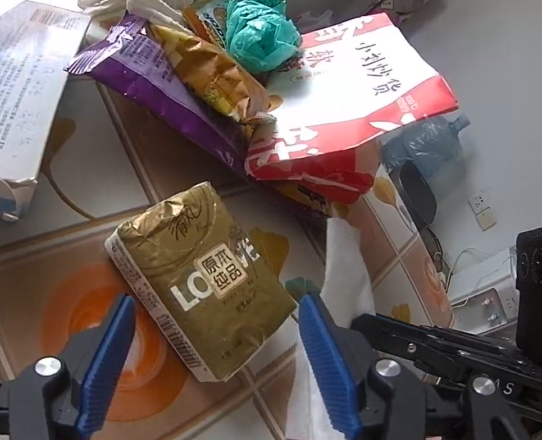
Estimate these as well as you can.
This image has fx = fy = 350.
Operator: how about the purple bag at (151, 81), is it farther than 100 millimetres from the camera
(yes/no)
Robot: Yes.
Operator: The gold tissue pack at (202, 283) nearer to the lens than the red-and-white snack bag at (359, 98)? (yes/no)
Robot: Yes.
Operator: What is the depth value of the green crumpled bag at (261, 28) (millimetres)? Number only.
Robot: 217
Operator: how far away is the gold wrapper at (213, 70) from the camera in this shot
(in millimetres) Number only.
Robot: 177
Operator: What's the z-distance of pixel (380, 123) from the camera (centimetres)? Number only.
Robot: 17.8
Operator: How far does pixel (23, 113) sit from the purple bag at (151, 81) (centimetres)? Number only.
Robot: 7.2
